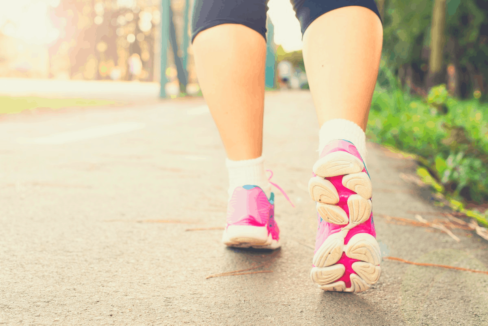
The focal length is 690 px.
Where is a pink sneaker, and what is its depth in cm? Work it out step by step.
Pixel: (343, 222)
Edges: (337, 139), (348, 291)
Apparent size = √((348 − 337)² + (291 − 139)²) = 152 px
Physical size ≈ 22.6 cm
Depth = focal length × physical size / apparent size = 690 × 22.6 / 152 = 102.6 cm
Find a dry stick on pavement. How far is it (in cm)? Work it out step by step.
Pixel: (239, 271)
Edges: (206, 277), (272, 271)
Apparent size = √((272 − 206)² + (277 − 271)²) = 66 px
Physical size ≈ 10.8 cm
Depth = focal length × physical size / apparent size = 690 × 10.8 / 66 = 112.9 cm
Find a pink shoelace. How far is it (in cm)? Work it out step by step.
Pixel: (279, 188)
Edges: (266, 170), (293, 206)
Apparent size = √((293 − 266)² + (206 − 170)²) = 45 px
Physical size ≈ 8.4 cm
Depth = focal length × physical size / apparent size = 690 × 8.4 / 45 = 128.8 cm
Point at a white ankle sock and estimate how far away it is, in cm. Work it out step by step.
Pixel: (343, 134)
Edges: (320, 128), (365, 141)
Apparent size = √((365 − 320)² + (141 − 128)²) = 47 px
Physical size ≈ 7.5 cm
Depth = focal length × physical size / apparent size = 690 × 7.5 / 47 = 110.1 cm
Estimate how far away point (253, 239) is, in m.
1.181
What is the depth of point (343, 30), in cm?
113.9
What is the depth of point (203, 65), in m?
1.216
